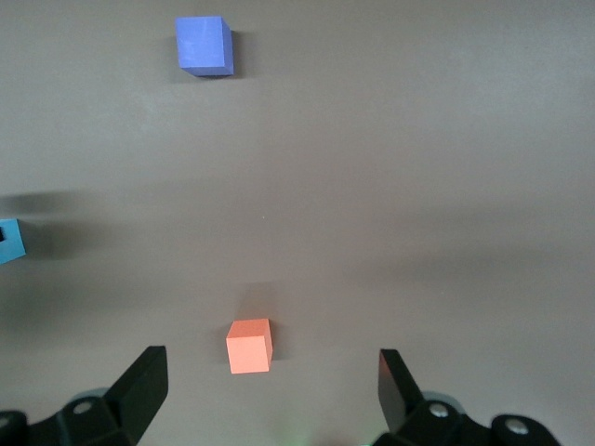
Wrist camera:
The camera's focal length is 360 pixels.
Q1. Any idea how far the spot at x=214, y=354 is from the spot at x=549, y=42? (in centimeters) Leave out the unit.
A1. 71.4

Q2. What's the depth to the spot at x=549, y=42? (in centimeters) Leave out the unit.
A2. 50.7

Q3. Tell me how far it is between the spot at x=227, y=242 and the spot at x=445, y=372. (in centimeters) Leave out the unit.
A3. 44.3

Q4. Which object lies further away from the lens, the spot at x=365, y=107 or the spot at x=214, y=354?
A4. spot at x=214, y=354

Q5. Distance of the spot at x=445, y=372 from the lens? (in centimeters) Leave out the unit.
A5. 63.1

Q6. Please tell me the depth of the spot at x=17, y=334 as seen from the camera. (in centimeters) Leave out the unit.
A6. 62.6

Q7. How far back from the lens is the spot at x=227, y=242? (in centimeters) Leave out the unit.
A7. 58.3

